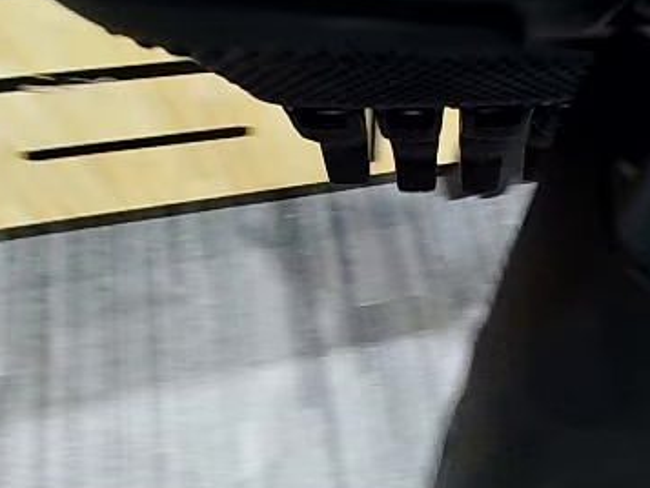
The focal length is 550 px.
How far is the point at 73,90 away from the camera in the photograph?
56.1cm

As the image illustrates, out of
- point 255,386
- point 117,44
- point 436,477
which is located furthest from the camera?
point 255,386

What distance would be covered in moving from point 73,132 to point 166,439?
348mm

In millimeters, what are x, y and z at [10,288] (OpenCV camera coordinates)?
(-377, 58, 783)

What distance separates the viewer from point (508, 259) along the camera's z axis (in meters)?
0.062

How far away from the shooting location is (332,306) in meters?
0.730

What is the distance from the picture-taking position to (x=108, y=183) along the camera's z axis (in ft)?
2.268

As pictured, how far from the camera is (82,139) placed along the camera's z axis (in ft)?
2.050

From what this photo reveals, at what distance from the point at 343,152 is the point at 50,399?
68.9 cm

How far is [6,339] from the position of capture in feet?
2.481

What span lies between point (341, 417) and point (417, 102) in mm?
631

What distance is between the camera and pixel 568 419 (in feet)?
0.189

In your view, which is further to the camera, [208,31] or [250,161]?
[250,161]

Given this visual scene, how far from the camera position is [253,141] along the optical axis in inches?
25.51

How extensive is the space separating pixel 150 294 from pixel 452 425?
0.720 m

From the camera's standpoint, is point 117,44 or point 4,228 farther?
point 4,228

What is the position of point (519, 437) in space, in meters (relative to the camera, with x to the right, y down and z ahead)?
(0.024, 0.024, 0.063)

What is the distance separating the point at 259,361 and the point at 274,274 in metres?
0.115

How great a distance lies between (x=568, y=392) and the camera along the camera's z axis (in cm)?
5.6

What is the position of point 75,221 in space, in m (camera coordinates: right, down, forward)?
(-0.312, -0.027, 0.807)

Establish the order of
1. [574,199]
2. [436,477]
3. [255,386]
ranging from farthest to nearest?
[255,386] > [436,477] > [574,199]

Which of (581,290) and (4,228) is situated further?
(4,228)

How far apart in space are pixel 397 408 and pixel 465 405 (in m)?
0.623
